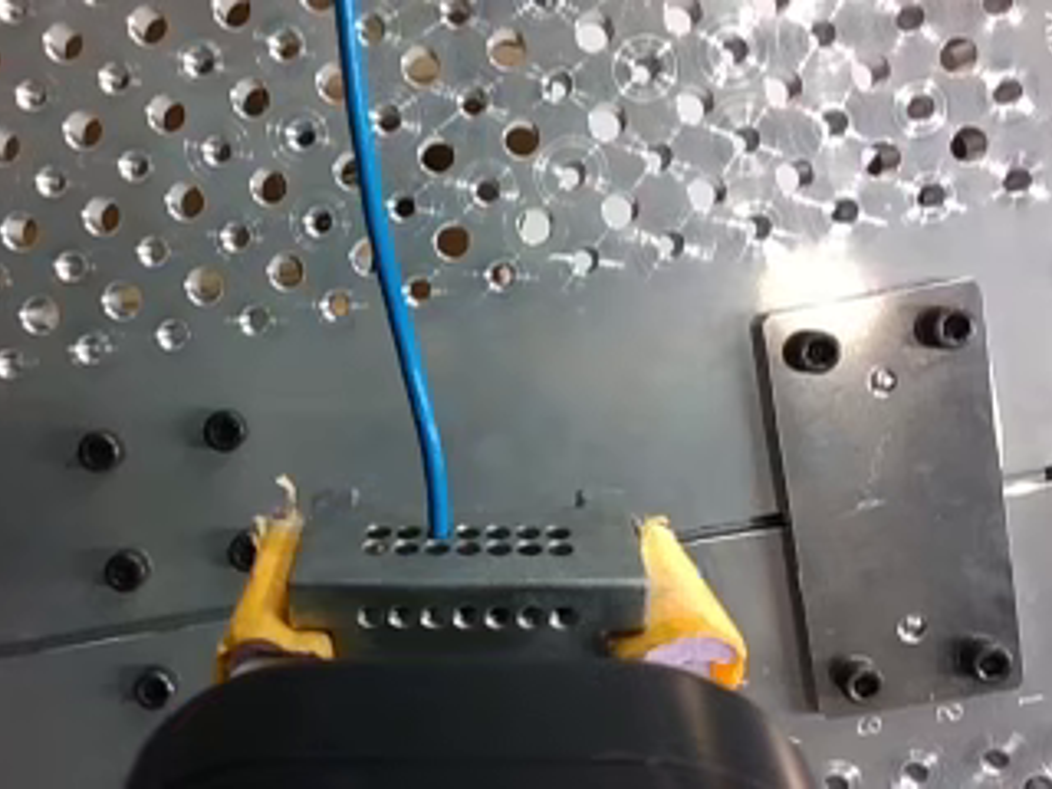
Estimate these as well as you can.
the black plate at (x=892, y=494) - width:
5.1 cm
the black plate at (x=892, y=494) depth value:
23.4 cm
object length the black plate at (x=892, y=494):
10.0 cm
